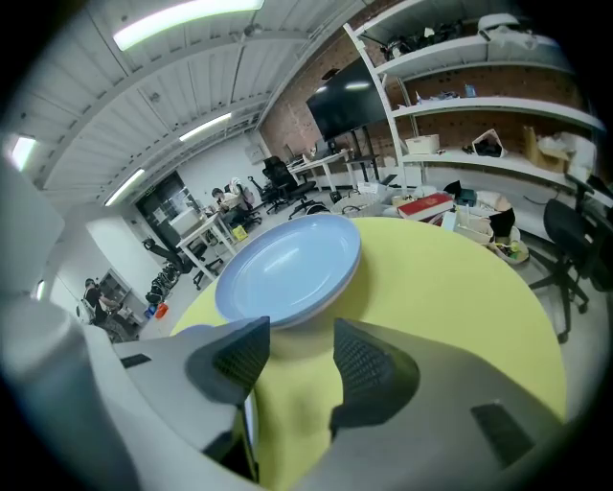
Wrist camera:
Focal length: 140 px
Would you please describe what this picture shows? A gripper with two dark fingers is over a yellow table with a light blue plate on it, in a workshop-like room with desks, office chairs, cluttered shelves and people in the background.
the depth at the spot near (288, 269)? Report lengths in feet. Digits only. 0.8
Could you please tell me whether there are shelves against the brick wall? Yes, there are white shelves against the brick wall.
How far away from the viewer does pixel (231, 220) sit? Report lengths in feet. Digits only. 9.6
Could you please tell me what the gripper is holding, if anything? Nothing, it looks empty.
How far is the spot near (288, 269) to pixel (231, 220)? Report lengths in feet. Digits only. 10.4
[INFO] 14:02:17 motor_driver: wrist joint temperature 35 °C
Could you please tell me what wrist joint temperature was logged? 35 °C
